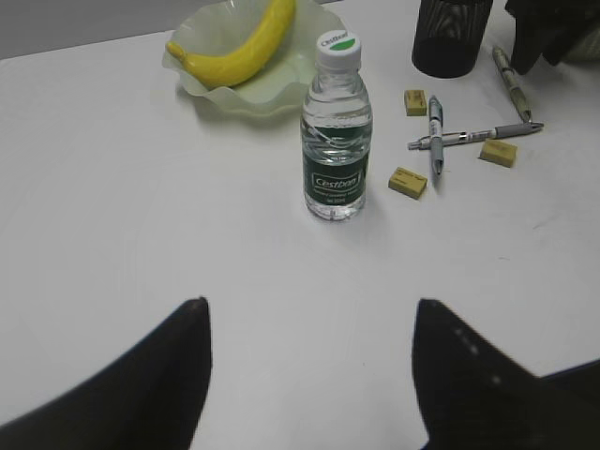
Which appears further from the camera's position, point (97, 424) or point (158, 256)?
point (158, 256)

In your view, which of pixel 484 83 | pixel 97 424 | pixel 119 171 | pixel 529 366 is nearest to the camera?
pixel 97 424

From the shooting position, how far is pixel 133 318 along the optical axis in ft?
1.252

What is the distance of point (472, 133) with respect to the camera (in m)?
0.487

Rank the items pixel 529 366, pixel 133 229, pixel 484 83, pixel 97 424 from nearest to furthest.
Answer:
pixel 97 424 → pixel 529 366 → pixel 133 229 → pixel 484 83

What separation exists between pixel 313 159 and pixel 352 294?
0.384 ft

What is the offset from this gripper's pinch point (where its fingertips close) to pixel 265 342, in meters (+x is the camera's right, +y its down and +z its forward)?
(-0.030, 0.071, 0.243)

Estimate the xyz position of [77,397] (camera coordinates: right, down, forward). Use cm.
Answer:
(-3.6, 3.0, 7.5)

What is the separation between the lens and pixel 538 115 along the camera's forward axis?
0.514 meters

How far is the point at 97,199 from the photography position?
0.465m

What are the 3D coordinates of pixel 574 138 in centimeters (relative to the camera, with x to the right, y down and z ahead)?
(28.8, -7.3, 48.9)

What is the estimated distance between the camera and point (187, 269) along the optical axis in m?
0.408

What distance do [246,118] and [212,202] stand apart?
12.8 centimetres

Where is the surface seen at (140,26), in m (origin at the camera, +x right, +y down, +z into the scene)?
(-0.225, -0.254, 0.652)

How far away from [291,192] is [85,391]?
1.265 feet

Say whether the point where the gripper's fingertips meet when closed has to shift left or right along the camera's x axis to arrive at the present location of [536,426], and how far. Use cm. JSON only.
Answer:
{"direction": "right", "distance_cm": 3.1}

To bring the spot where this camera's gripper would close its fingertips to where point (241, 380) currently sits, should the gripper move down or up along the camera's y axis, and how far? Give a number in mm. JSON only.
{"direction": "down", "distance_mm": 93}

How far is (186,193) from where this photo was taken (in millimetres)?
464

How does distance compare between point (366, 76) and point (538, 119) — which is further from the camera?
point (366, 76)

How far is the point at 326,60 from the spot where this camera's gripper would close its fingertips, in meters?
0.239

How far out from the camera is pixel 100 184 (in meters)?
0.478

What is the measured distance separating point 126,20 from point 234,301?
1.511 ft

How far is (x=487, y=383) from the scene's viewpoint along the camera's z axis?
79 mm

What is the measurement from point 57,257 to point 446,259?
34.9cm

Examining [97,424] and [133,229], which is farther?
[133,229]

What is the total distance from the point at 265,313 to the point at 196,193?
0.501 ft

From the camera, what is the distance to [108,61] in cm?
61.9
